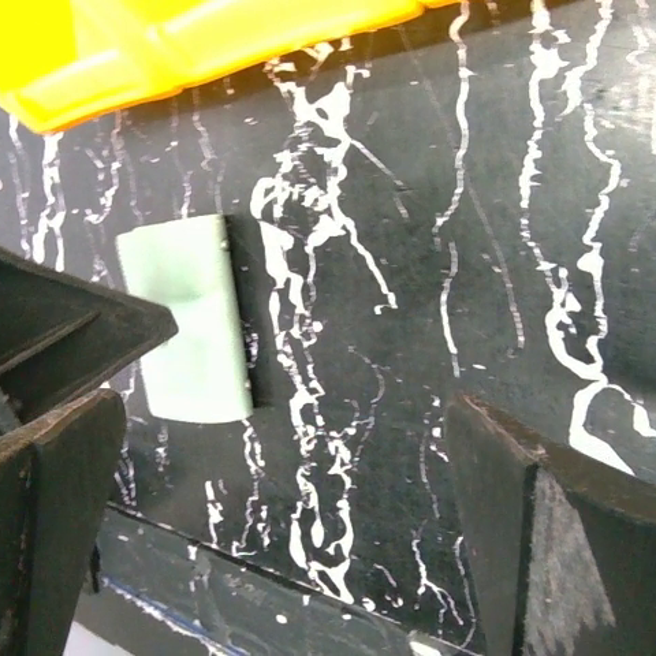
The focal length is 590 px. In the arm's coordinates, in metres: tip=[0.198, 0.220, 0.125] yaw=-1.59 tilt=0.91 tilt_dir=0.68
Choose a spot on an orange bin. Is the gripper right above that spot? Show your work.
Orange bin: at (115, 71)
Spot straight below the gripper: (467, 329)
Gap right in the picture: about -0.153 m
Gap up in the picture: about 0.107 m
Picture right, in the arm's axes = (cos(yaw), sin(yaw)) = (cos(-1.59), sin(-1.59)) = (-0.019, -1.000)
Picture up, in the arm's axes = (-sin(yaw), cos(yaw)) = (1.000, -0.019)
Move = gap right * picture right + gap up * picture up = -0.153 * (-0.019, -1.000) + 0.107 * (1.000, -0.019) = (0.110, 0.151) m
Goal = tip + move = (0.198, 0.220) + (0.110, 0.151) = (0.308, 0.371) m
Length of the move = sqrt(0.110^2 + 0.151^2) = 0.187 m
Lined up (within 0.02 m)? 0.187 >= 0.02, so no
